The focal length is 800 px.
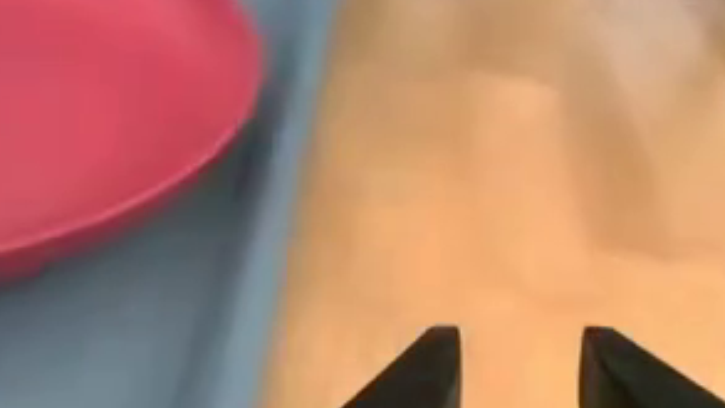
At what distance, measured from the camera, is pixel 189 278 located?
26.2cm

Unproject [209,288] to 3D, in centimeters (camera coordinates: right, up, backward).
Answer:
(-4.8, -2.7, -25.9)

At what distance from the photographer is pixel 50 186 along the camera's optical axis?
0.27 metres

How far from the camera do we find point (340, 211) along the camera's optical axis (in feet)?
1.01

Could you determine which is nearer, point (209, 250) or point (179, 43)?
point (209, 250)

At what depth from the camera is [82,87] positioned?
0.32 m

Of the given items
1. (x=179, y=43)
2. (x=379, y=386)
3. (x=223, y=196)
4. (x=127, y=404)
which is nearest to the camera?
(x=379, y=386)

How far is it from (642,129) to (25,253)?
0.32m

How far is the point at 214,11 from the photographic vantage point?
34.6 cm

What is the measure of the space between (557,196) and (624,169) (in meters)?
0.05

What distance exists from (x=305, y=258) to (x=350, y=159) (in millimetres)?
66

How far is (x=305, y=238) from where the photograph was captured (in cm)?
29.2

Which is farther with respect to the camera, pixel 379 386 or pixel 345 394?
pixel 345 394

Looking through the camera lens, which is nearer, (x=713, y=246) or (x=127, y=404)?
(x=127, y=404)

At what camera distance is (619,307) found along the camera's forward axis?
0.30 meters

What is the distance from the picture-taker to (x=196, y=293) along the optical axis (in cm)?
25.7

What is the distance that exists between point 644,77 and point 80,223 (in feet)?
1.17

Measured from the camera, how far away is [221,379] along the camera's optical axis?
0.674ft

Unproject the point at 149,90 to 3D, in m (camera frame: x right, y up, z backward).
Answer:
(-0.081, 0.044, -0.321)

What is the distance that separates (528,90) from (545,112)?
0.068 ft

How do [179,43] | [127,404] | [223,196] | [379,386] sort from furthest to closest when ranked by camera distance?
[179,43], [223,196], [127,404], [379,386]

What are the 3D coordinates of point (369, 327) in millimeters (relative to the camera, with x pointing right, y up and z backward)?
(3, -41, -264)

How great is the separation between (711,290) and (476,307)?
0.11m
